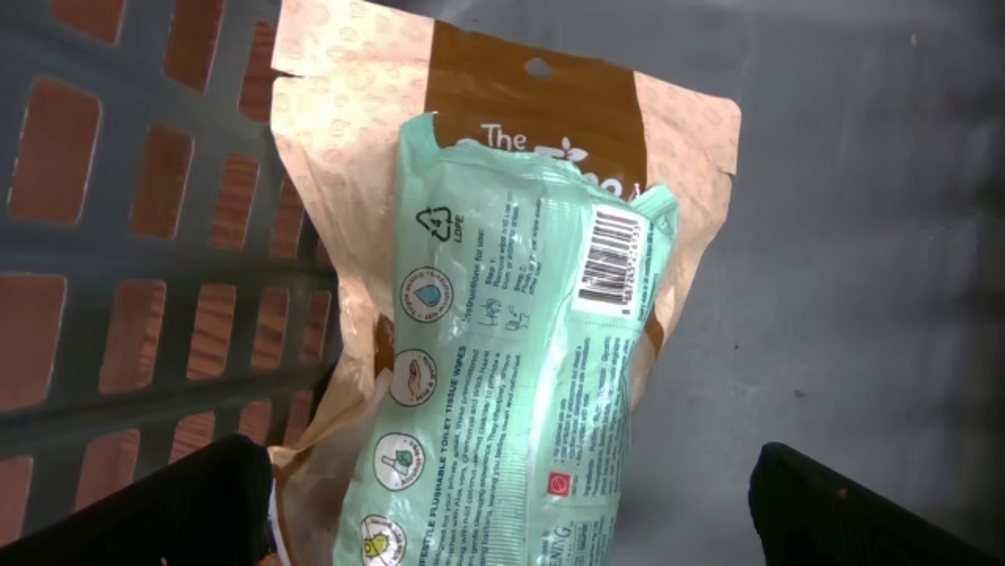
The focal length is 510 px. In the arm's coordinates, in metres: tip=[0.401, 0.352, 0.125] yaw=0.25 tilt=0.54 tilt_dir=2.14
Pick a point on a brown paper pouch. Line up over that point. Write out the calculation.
Brown paper pouch: at (471, 96)
Spot straight below the gripper: (522, 428)
Error right in the image ≈ -0.018 m
Error up in the image ≈ 0.090 m
Image right, in the arm's axes = (cos(yaw), sin(yaw)) = (cos(0.25), sin(0.25)) = (0.969, 0.247)
Image up, in the arm's axes = (-sin(yaw), cos(yaw)) = (-0.247, 0.969)
Move = error right · image right + error up · image up = -0.018 · (0.969, 0.247) + 0.090 · (-0.247, 0.969) = (-0.040, 0.083) m
New position = tip + move = (0.401, 0.352) + (-0.040, 0.083) = (0.361, 0.435) m
Distance to move = √((-0.040)² + 0.083²) = 0.092 m
Lined up already (within 0.02 m)? 0.092 ≥ 0.02, so no
